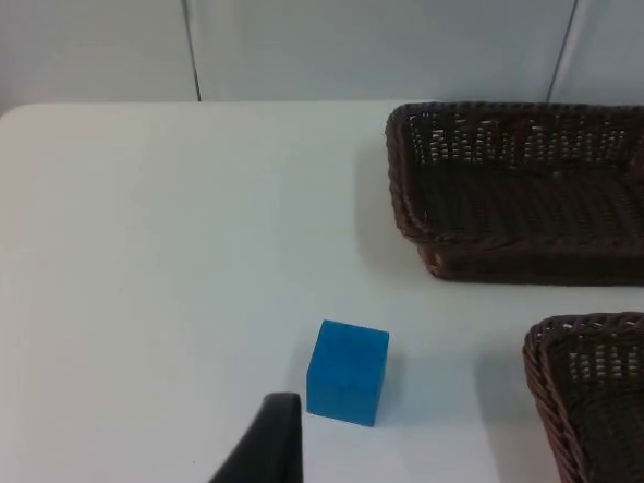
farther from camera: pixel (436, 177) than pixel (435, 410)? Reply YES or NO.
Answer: YES.
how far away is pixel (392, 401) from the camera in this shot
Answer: Around 48.5 cm.
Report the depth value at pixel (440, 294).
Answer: Around 55.8 cm.
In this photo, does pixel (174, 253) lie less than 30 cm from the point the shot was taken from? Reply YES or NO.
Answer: NO.
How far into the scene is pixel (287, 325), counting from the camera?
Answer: Around 53.2 cm.
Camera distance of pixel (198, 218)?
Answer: Around 61.9 cm.
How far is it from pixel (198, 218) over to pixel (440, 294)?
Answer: Around 23.1 cm.
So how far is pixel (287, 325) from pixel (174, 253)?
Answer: Around 12.8 cm.
